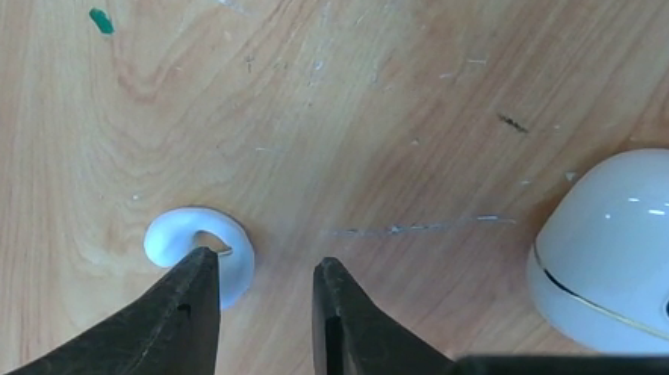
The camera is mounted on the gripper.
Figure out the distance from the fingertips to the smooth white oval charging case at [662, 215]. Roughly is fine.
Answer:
8 cm
